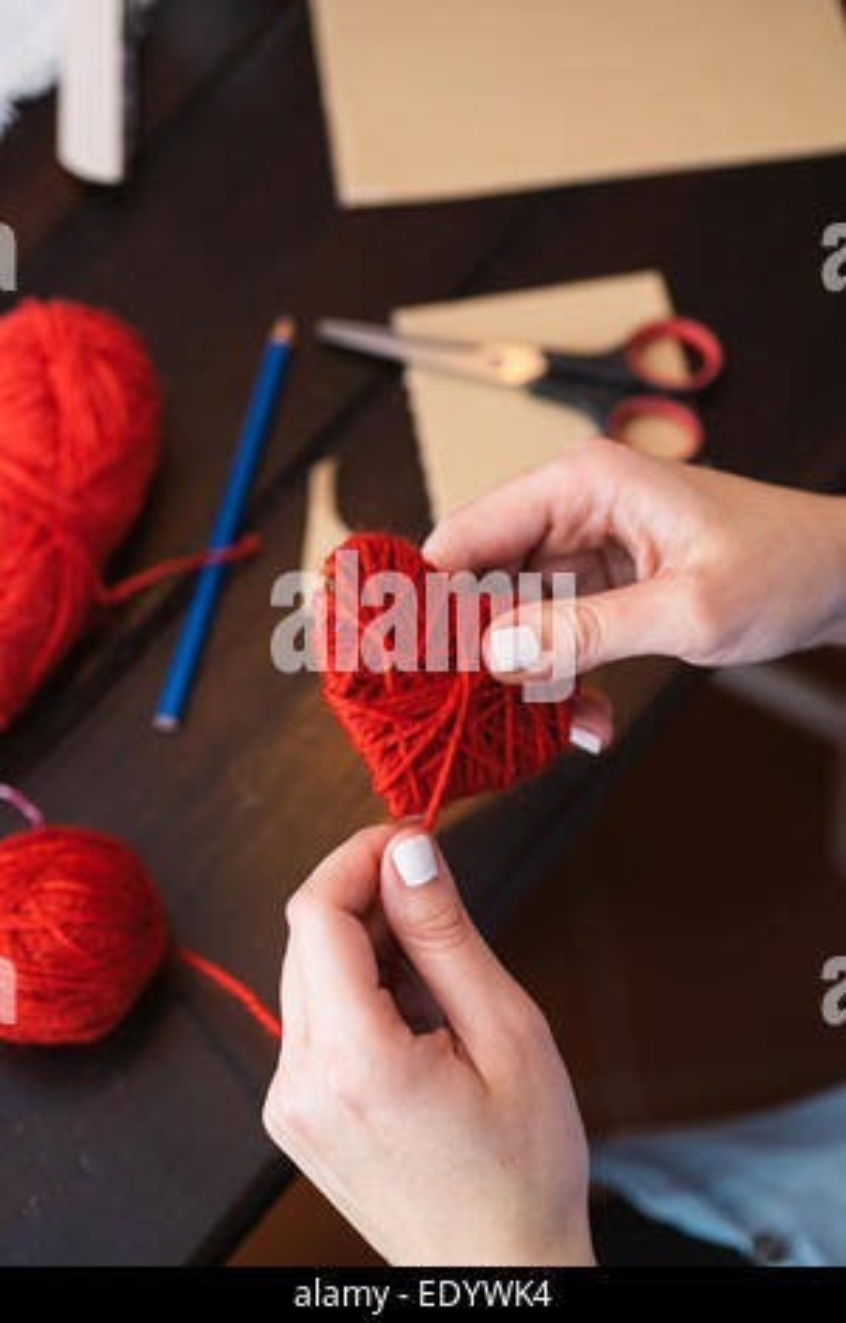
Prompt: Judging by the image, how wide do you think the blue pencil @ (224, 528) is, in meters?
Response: 0.007

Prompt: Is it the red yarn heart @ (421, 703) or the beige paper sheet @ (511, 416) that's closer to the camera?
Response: red yarn heart

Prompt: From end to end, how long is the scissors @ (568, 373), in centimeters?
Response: 14.8

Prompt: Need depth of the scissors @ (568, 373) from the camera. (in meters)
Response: 0.698

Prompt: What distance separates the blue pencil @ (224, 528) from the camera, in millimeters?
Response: 674

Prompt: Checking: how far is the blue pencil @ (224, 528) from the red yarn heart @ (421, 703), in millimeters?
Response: 149

